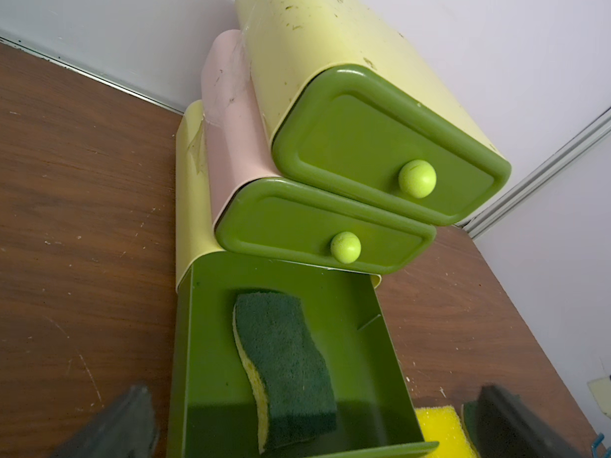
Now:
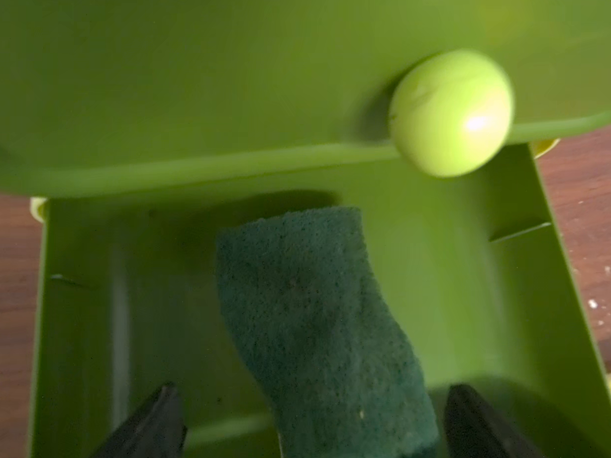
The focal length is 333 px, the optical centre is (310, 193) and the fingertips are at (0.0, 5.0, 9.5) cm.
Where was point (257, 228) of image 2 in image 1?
[257, 296]
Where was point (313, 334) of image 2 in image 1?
[282, 346]
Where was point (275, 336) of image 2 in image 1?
[265, 344]
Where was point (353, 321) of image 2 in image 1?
[299, 345]
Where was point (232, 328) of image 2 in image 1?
[245, 338]
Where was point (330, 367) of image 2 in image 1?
[290, 363]
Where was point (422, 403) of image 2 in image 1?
[329, 390]
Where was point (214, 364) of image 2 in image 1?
[225, 364]
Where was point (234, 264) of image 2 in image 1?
[247, 309]
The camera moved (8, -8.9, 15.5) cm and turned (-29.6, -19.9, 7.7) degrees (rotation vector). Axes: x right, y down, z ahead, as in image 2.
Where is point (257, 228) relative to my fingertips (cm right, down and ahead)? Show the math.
Same point in image 1: (257, 296)
Lens distortion: small
Corrected for the turn = (257, 296) rotated by (29.6, 19.9, -7.7) degrees = (378, 117)
Parallax in x = 378 - 257 = 121 px
Pixels from centre = 378 - 310 = 68 px
Depth = (focal length × move right - pixels from centre × move ahead) / parallax = (333 × 8 - 68 × 15.5) / 121 = (2664 - 1054) / 121 = 1610 / 121 = 13.3 cm
Right of the camera = (x - centre x) × depth / focal length = (257 - 310) × 13.3 / 333 = -2.1 cm
Down from the camera = (y - centre y) × depth / focal length = (228 - 193) × 13.3 / 333 = 1.4 cm
From the fingertips = (right, down, depth) - fingertips = (-2.1, 1.4, 13.3) - (0.0, 5.0, 9.5) = (-2.1, -3.6, 3.8) cm
If I closed now, would that point be between the fingertips? no
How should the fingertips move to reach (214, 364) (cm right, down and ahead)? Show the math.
Same point in image 1: (225, 364)
Lens distortion: small
Corrected for the turn = (225, 364) rotated by (29.6, 19.9, -7.7) degrees = (357, 178)
Parallax in y = 178 - 364 = -186 px
Pixels from centre = 178 - 193 = -15 px
Depth = (focal length × move down - pixels from centre × move ahead) / parallax = (333 × (-8.9) - (-15) × 15.5) / (-186) = (-2963.7 - (-232.5)) / (-186) = -2731.2 / (-186) = 14.7 cm
Right of the camera ≈ -4.2 cm
Down from the camera ≈ 7.0 cm
From the fingertips = (right, down, depth) - fingertips = (-4.2, 7.0, 14.7) - (0.0, 5.0, 9.5) = (-4.2, 2.0, 5.2) cm
If I closed now, would that point be between the fingertips? no
